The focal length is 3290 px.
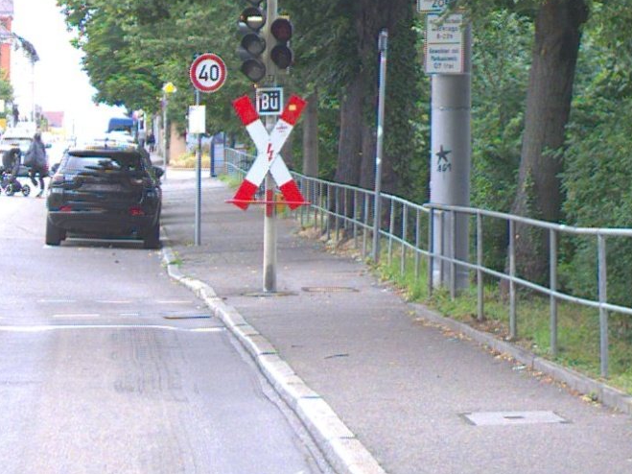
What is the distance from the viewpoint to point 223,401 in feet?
69.2

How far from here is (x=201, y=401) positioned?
2105 cm

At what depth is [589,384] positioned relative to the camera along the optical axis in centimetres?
2068

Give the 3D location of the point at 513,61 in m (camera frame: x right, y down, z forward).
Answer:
(2.35, -2.07, 39.18)

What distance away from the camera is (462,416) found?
18764 mm

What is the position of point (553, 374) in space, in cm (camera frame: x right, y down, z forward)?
(158, 91, 2195)

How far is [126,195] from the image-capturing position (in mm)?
51188

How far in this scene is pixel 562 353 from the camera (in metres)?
22.6

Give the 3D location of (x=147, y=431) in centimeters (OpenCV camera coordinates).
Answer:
(-95, 109, 1860)

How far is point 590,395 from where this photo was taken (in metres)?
20.1

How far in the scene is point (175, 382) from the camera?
22.4 m

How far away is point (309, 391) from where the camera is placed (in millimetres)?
21163
